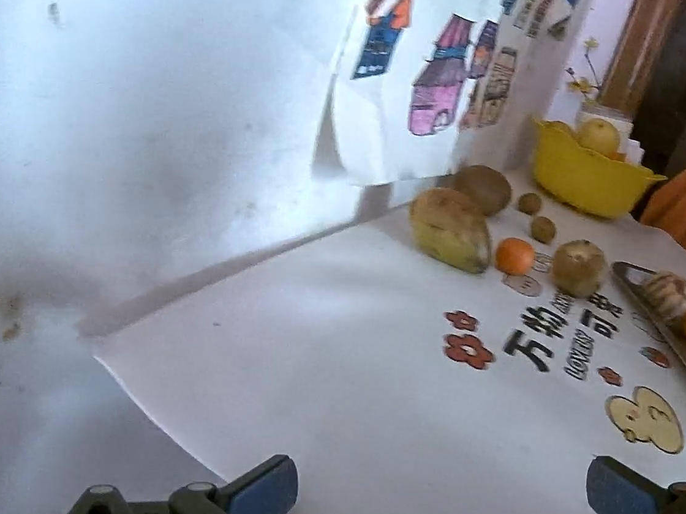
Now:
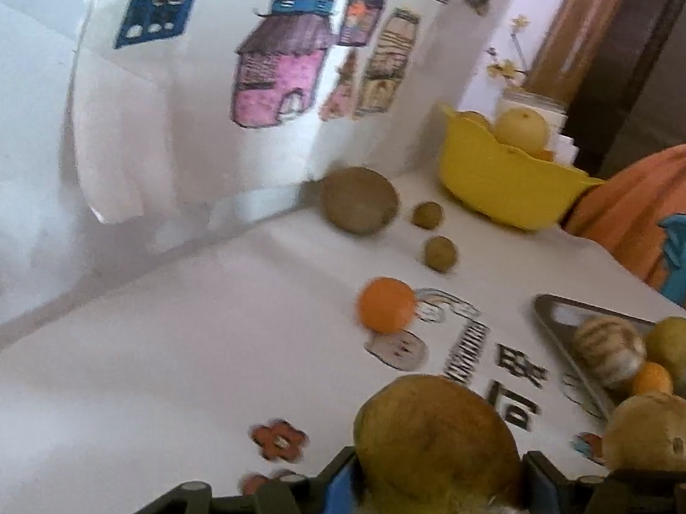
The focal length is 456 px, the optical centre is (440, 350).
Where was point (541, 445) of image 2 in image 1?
[618, 348]
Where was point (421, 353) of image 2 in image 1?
[537, 288]
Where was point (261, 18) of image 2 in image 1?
[427, 62]
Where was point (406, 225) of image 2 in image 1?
[514, 210]
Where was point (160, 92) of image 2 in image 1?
[375, 108]
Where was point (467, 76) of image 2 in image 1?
[551, 91]
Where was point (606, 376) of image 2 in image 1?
[665, 314]
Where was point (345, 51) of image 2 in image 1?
[473, 82]
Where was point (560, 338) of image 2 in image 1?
[631, 289]
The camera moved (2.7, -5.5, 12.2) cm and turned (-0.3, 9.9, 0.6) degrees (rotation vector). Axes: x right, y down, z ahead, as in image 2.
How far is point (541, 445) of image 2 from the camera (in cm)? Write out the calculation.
Match in image 1: (618, 348)
Lens distortion: too large to triangulate
Estimated depth ~ 23.1 cm
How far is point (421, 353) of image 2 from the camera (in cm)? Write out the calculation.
Match in image 1: (537, 288)
Lens distortion: small
Corrected for the turn = (537, 288) rotated by (0.3, -9.9, -0.6) degrees = (456, 286)
Disparity in y = 286 - 353 = -67 px
Pixels from centre = 286 - 350 = -64 px
Depth = (focal length * move down - pixels from centre * move ahead) / disparity = (456 * (-5.5) - (-64) * 12.2) / (-67) = (-2508 - (-780.8)) / (-67) = -1727.2 / (-67) = 25.8 cm
